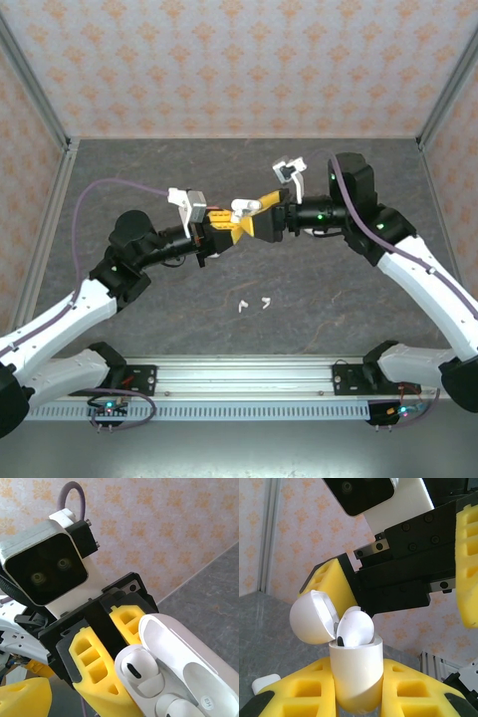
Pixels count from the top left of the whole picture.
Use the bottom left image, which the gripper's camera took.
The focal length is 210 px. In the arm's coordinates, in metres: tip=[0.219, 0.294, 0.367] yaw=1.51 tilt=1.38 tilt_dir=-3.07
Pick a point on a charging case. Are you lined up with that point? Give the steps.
Charging case: at (154, 699)
Going straight down, the gripper lands at: (141, 687)
Error right in the image ≈ 0.004 m
Error up in the image ≈ -0.005 m
Image right, in the arm's axes = (cos(yaw), sin(yaw)) = (cos(1.51), sin(1.51)) = (0.061, 0.998)
Image up, in the arm's axes = (-sin(yaw), cos(yaw)) = (-0.998, 0.061)
Move = error right · image right + error up · image up = 0.004 · (0.061, 0.998) + (-0.005) · (-0.998, 0.061) = (0.005, 0.004) m
Goal = tip + move = (0.219, 0.294) + (0.005, 0.004) = (0.224, 0.298) m
Distance to move = √(0.005² + 0.004²) = 0.006 m
Lined up (within 0.02 m)? 0.006 < 0.02, so yes
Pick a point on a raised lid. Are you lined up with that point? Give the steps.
Raised lid: at (193, 658)
Going straight down, the gripper lands at: (141, 687)
Error right in the image ≈ 0.028 m
Error up in the image ≈ 0.002 m
Image right, in the arm's axes = (cos(yaw), sin(yaw)) = (cos(1.51), sin(1.51)) = (0.061, 0.998)
Image up, in the arm's axes = (-sin(yaw), cos(yaw)) = (-0.998, 0.061)
Move = error right · image right + error up · image up = 0.028 · (0.061, 0.998) + 0.002 · (-0.998, 0.061) = (0.000, 0.028) m
Goal = tip + move = (0.219, 0.294) + (0.000, 0.028) = (0.219, 0.322) m
Distance to move = √(0.000² + 0.028²) = 0.028 m
Lined up (within 0.02 m)? 0.028 ≥ 0.02, so no
